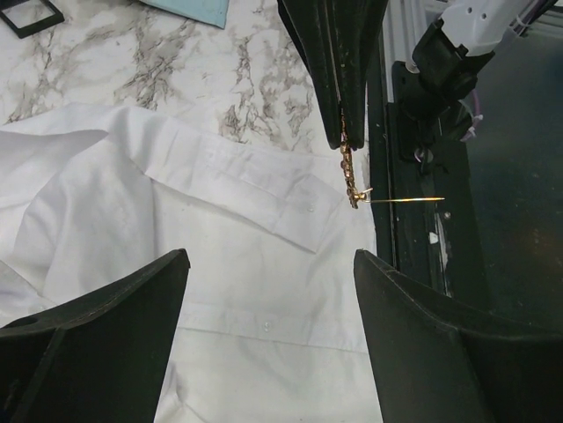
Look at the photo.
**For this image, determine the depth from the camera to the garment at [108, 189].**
The depth is 35.2 centimeters.

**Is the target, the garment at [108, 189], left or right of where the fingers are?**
From what I can see, left.

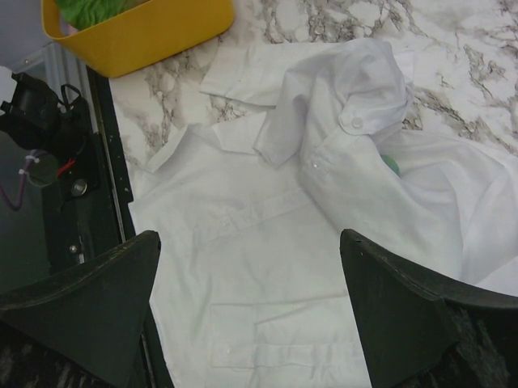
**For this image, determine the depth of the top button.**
The depth is 34.4 centimeters.

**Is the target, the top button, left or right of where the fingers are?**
From what I can see, right.

